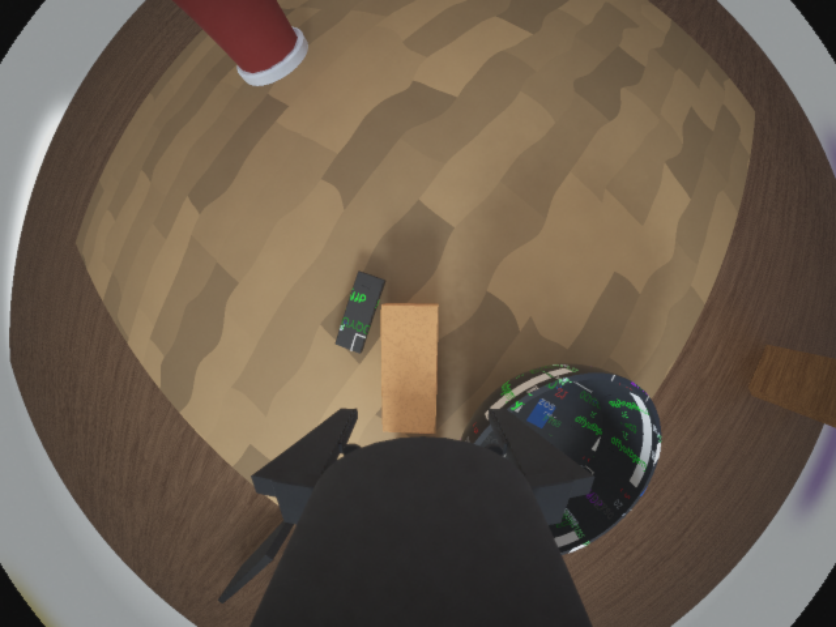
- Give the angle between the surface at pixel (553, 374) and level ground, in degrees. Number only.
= 87
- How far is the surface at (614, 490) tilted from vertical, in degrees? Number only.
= 6
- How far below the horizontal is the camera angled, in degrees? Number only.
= 85
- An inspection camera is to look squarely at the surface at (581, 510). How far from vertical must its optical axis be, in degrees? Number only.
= 80
